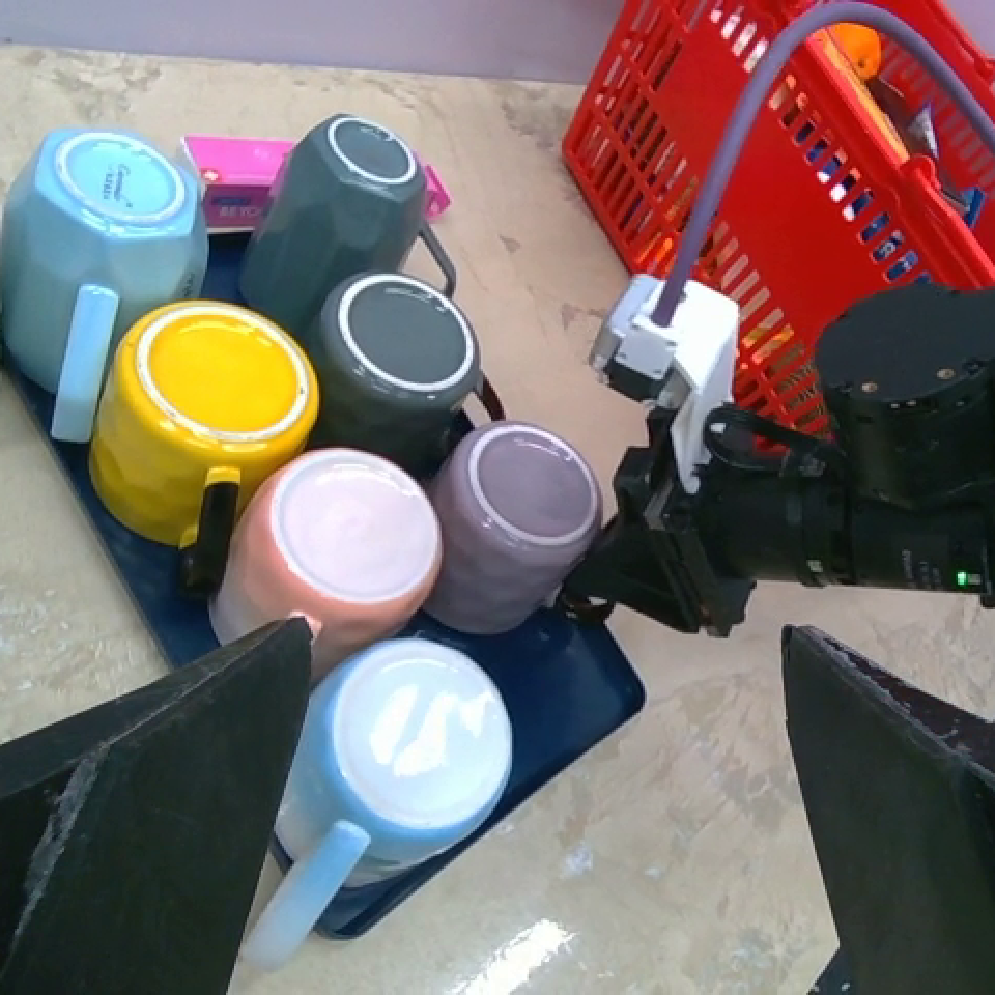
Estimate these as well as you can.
> I need the approach-axis distance from the fingertips to the dark grey mug near (347, 206). Answer in millimetres. Digits only.
300
> distance camera the yellow mug near (208, 405)
Answer in millimetres. Digits only.
332
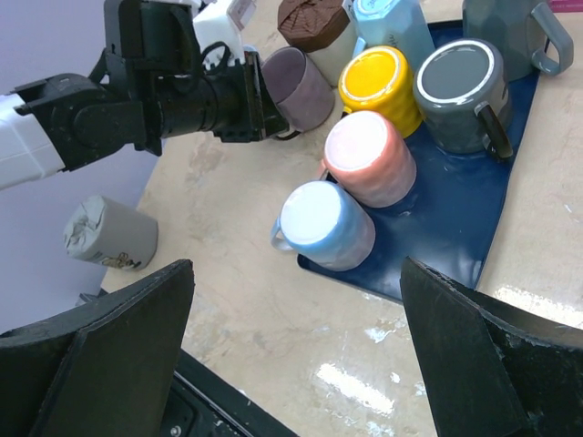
> I need the approach-axis distance from the fingertips to the yellow mug near (375, 82). Answer in millimetres. Digits only.
293
> distance camera the blue tray near (444, 223)
Answer in millimetres. Digits only.
393
